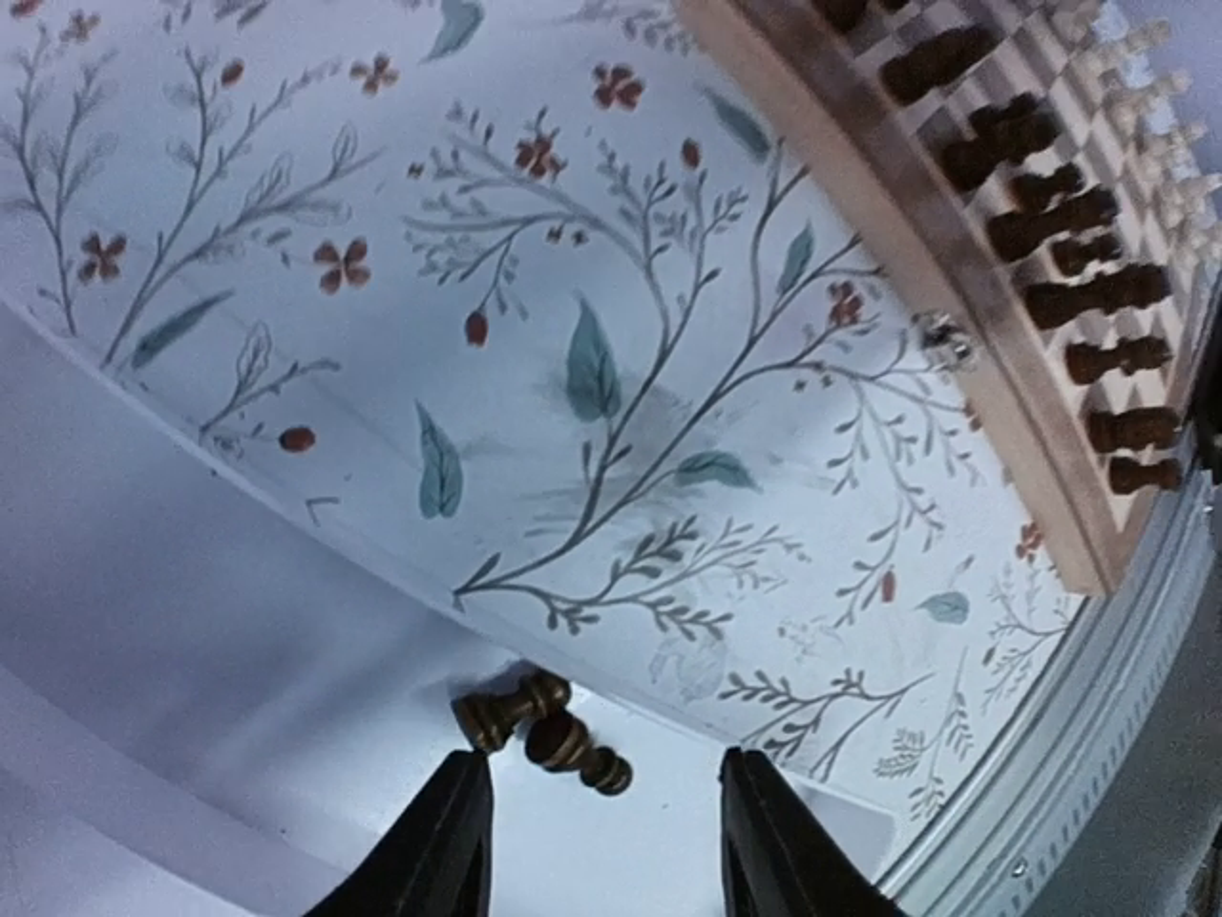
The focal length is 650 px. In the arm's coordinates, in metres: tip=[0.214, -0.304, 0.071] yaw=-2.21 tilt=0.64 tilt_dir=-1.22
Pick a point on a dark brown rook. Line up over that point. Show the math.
Dark brown rook: pixel (489, 717)
Where the gripper would land: (521, 689)
Error right in the picture ≈ -0.008 m
Error up in the picture ≈ -0.006 m
Picture right, in the arm's axes = (cos(yaw), sin(yaw)) = (cos(-2.21), sin(-2.21)) = (-0.597, -0.803)
Picture up, in the arm's axes = (-sin(yaw), cos(yaw)) = (0.803, -0.597)
Move = error right × picture right + error up × picture up = -0.008 × (-0.597, -0.803) + (-0.006) × (0.803, -0.597) = (0.000, 0.010) m
Goal = tip + move = (0.214, -0.304) + (0.000, 0.010) = (0.214, -0.294) m
Distance to move = √(0.000² + 0.010²) = 0.010 m
Lined up before moving (within 0.02 m)? 0.010 < 0.02, so yes
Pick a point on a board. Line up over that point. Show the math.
Board: pixel (871, 151)
Where the gripper would land: (521, 689)
Error right in the picture ≈ 0.098 m
Error up in the picture ≈ 0.146 m
Picture right, in the arm's axes = (cos(yaw), sin(yaw)) = (cos(-2.21), sin(-2.21)) = (-0.597, -0.803)
Picture up, in the arm's axes = (-sin(yaw), cos(yaw)) = (0.803, -0.597)
Move = error right × picture right + error up × picture up = 0.098 × (-0.597, -0.803) + 0.146 × (0.803, -0.597) = (0.059, -0.166) m
Goal = tip + move = (0.214, -0.304) + (0.059, -0.166) = (0.273, -0.470) m
Distance to move = √(0.059² + (-0.166)²) = 0.176 m
Lined up before moving (within 0.02 m)? 0.176 ≥ 0.02, so no
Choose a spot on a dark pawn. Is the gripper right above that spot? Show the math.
Dark pawn: pixel (951, 52)
Where the gripper would land: (521, 689)
Error right in the picture ≈ 0.111 m
Error up in the picture ≈ 0.172 m
Picture right, in the arm's axes = (cos(yaw), sin(yaw)) = (cos(-2.21), sin(-2.21)) = (-0.597, -0.803)
Picture up, in the arm's axes = (-sin(yaw), cos(yaw)) = (0.803, -0.597)
Move = error right × picture right + error up × picture up = 0.111 × (-0.597, -0.803) + 0.172 × (0.803, -0.597) = (0.072, -0.192) m
Goal = tip + move = (0.214, -0.304) + (0.072, -0.192) = (0.286, -0.496) m
Distance to move = √(0.072² + (-0.192)²) = 0.205 m
Lined up (within 0.02 m)? 0.205 ≥ 0.02, so no
